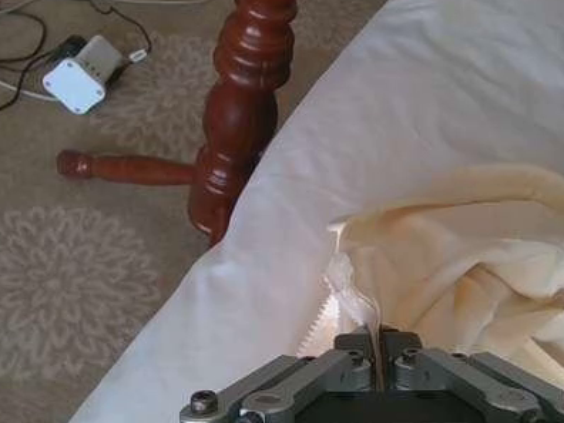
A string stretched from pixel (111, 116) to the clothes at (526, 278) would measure 110.1 centimetres.
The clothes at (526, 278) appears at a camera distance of 30.5 centimetres.
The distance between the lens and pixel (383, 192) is 39.9 centimetres.
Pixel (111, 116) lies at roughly 125.5 centimetres from the camera.
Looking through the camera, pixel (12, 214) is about 105.8 centimetres away.
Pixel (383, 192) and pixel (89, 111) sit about 99.6 centimetres from each other.
